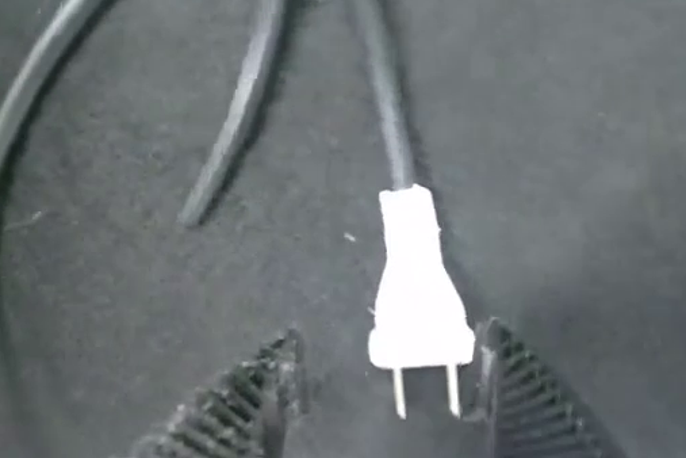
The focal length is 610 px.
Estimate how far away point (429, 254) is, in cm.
13.6
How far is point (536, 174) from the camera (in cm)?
13.2
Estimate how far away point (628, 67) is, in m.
0.124
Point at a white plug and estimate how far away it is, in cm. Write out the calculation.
Position in the image: (421, 331)
Edges: (377, 299), (463, 306)
Apparent size = sqrt((463 - 377)**2 + (306 - 299)**2) = 86 px
Real size ~ 2.0 cm
Distance from the camera = focal length * real size / apparent size = 610 * 2.0 / 86 = 14.2 cm
